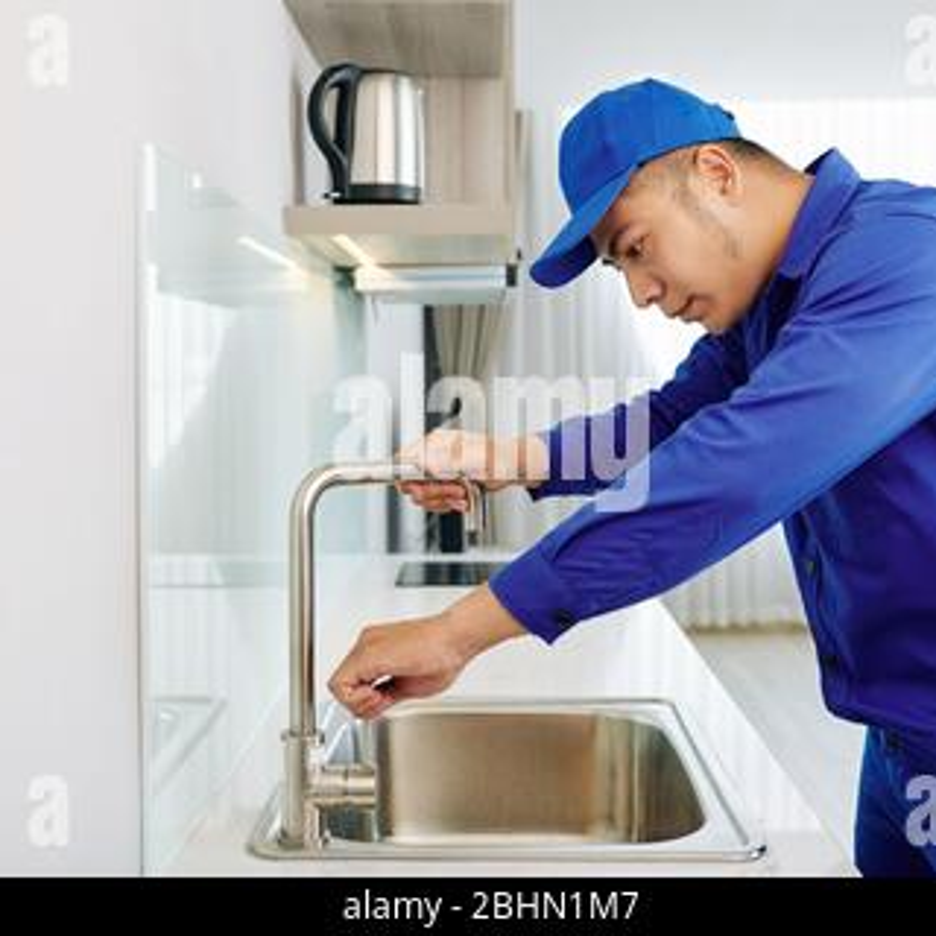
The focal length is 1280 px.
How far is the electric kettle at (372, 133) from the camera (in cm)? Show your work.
Edge pixels: (365, 66), (365, 204)
Real size ≈ 19.3 cm
Apparent size = 204 - 66 = 138 px
Depth = focal length × real size / apparent size = 1280 × 19.3 / 138 = 179.0 cm
